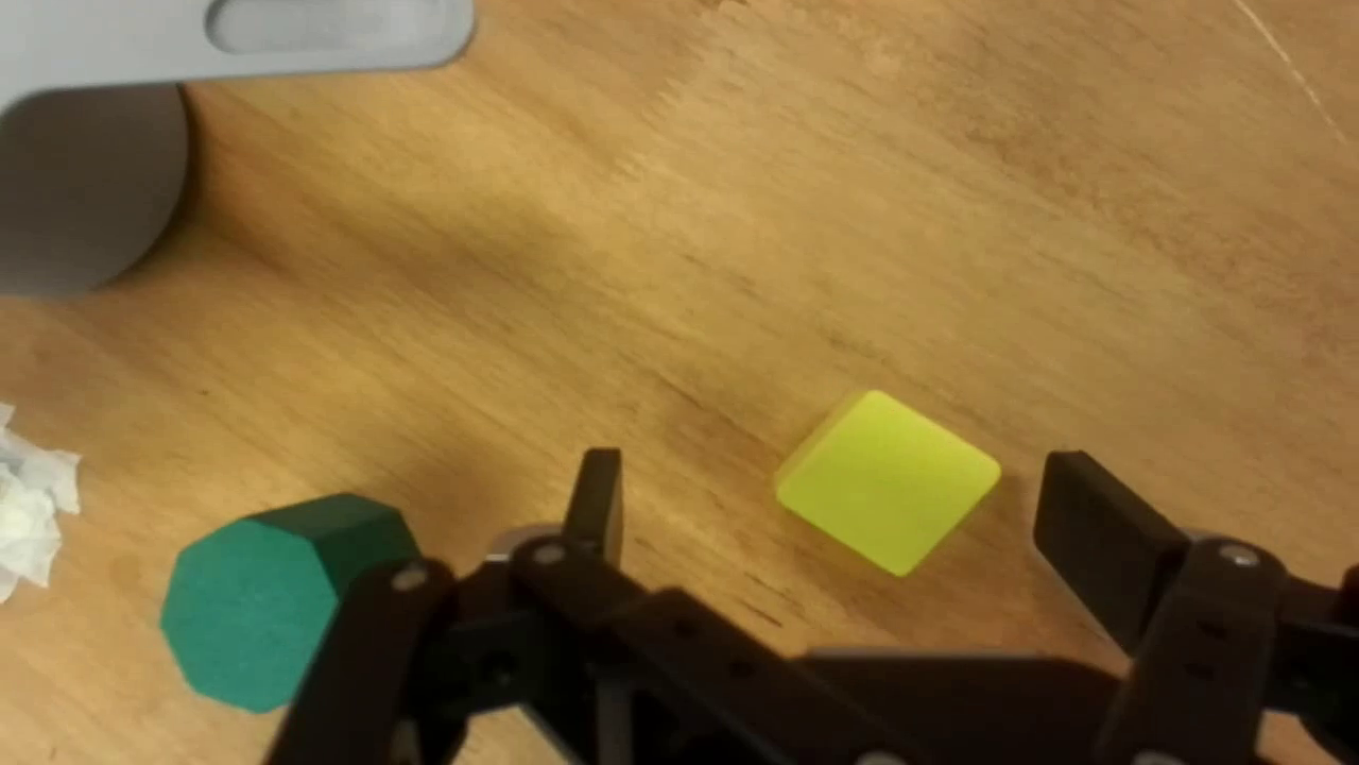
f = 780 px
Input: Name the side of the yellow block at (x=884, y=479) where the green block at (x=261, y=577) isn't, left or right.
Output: right
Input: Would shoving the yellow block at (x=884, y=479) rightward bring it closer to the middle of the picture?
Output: no
